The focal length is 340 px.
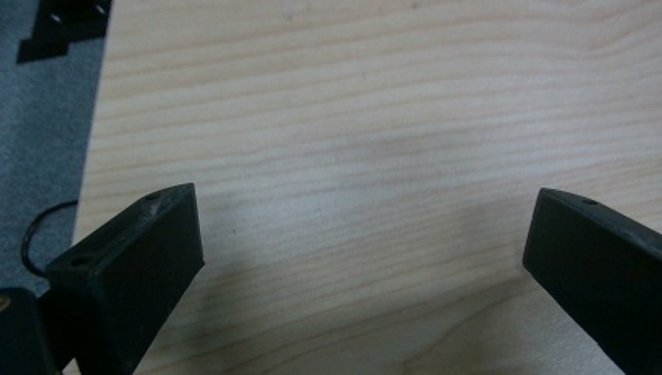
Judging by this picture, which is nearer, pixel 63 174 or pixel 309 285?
pixel 309 285

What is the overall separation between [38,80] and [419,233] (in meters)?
1.445

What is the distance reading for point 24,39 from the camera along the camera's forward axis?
117.4 cm

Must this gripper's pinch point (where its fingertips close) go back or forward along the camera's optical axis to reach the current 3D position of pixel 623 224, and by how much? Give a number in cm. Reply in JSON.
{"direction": "back", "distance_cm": 4.5}

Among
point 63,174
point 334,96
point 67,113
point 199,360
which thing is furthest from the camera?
point 67,113

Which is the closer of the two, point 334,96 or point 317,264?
point 317,264

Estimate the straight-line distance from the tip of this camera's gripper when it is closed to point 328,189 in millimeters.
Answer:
13

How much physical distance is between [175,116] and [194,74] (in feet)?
0.069

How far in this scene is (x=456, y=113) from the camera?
0.127m

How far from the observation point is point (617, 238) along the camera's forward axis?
0.065 m

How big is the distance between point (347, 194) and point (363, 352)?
0.049 metres

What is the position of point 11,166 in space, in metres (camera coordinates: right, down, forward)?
(-0.931, -0.062, 0.981)

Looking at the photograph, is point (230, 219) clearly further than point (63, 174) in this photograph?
No

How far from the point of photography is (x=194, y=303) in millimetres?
109

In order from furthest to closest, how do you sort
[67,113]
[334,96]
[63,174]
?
[67,113] > [63,174] > [334,96]

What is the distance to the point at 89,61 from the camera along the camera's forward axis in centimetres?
111.9

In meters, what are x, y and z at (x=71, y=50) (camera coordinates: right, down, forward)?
(-0.884, -0.466, 1.143)

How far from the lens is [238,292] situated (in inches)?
4.29

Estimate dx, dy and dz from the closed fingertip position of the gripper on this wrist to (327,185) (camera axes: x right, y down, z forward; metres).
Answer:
(-0.011, -0.008, 0.005)

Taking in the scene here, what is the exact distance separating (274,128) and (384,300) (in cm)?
7.2

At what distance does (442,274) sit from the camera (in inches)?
4.17

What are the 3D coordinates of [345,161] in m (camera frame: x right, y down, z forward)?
(0.005, -0.009, 0.121)

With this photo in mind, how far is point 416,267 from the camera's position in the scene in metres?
0.107

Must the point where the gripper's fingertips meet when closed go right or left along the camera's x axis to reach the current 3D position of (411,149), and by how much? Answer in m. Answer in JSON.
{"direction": "right", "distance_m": 0.019}

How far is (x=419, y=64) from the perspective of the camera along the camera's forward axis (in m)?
0.136

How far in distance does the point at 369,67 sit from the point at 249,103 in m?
0.050
